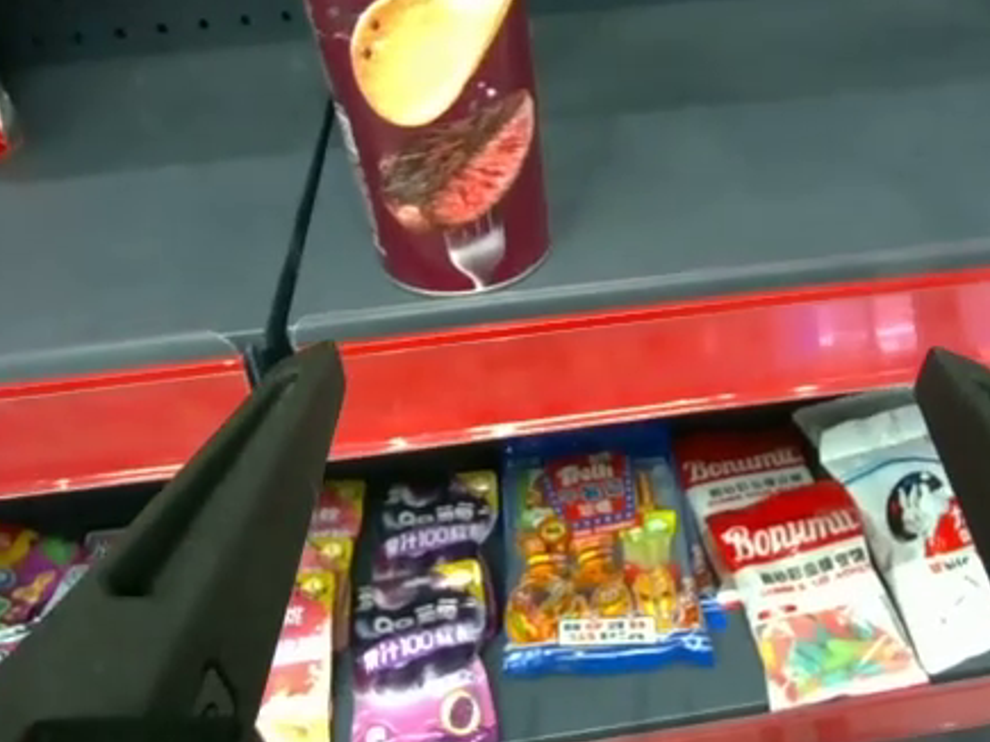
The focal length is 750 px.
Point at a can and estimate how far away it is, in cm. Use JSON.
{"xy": [422, 39], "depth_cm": 20.5}
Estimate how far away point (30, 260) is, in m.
0.300
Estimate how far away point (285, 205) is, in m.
0.319
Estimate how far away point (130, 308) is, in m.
0.272
